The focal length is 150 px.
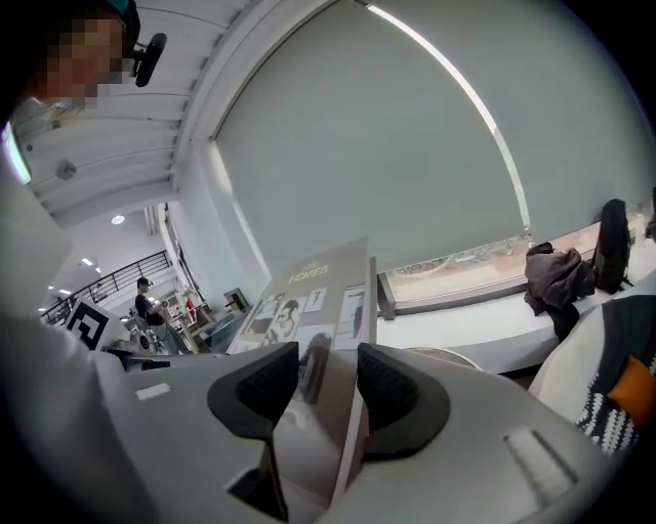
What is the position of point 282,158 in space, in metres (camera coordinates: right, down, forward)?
(-0.293, -0.687, 0.853)

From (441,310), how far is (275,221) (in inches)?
49.33

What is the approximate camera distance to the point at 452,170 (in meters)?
0.484

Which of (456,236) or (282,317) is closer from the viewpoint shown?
(282,317)

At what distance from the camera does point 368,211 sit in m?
0.738

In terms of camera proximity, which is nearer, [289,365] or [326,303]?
[289,365]

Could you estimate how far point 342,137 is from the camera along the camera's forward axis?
0.647 metres

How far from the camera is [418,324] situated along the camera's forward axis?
792 mm

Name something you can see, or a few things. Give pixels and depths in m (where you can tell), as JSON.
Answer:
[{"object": "cover", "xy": [314, 291], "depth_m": 0.150}, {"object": "white chair", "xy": [584, 367]}]

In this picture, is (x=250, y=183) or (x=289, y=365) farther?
(x=250, y=183)

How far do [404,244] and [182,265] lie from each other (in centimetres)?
543.0

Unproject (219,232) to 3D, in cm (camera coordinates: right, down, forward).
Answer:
(-98.5, -30.0, 123.0)

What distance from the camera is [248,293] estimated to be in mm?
1332

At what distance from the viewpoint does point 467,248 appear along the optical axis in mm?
557

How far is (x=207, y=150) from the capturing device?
1.101m

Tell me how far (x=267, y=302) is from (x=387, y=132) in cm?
81.5

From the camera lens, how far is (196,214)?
142.1 centimetres

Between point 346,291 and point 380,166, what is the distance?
2.368 feet
